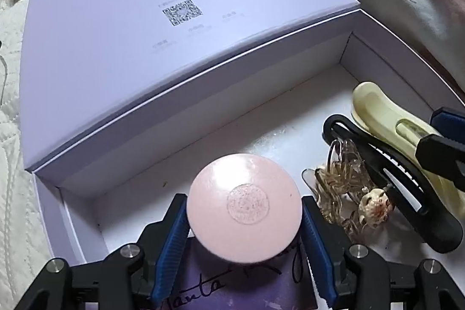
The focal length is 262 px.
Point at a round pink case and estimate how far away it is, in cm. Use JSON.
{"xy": [245, 207], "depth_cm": 10.4}
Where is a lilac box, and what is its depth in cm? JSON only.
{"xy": [52, 211], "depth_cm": 9.6}
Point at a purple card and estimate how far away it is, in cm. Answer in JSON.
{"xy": [243, 301], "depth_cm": 10.6}
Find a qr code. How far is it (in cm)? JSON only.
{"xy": [181, 12], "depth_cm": 13.8}
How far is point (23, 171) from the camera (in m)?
0.14
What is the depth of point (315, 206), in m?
0.11
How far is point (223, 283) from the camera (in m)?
0.11
